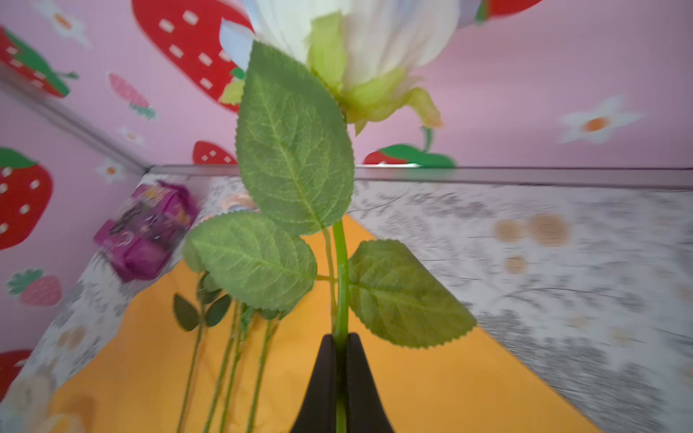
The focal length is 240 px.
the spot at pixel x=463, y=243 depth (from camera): 30 centimetres
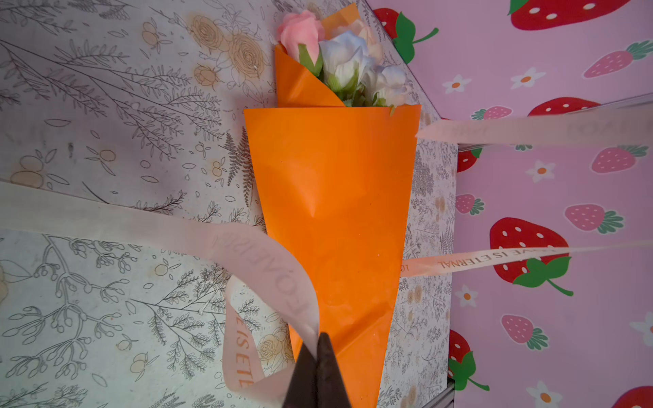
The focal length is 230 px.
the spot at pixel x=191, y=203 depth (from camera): 21 centimetres
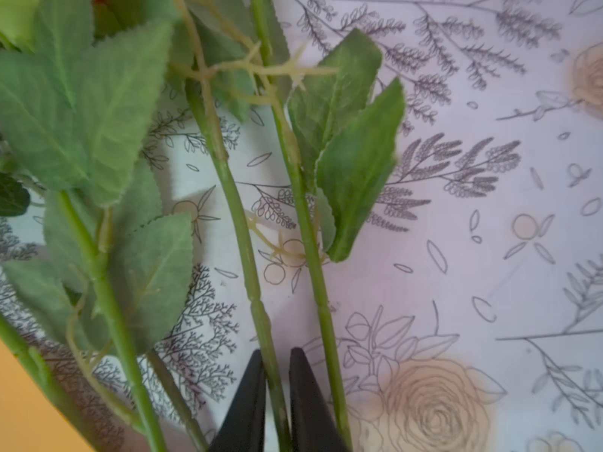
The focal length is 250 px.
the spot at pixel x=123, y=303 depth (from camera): 9 centimetres
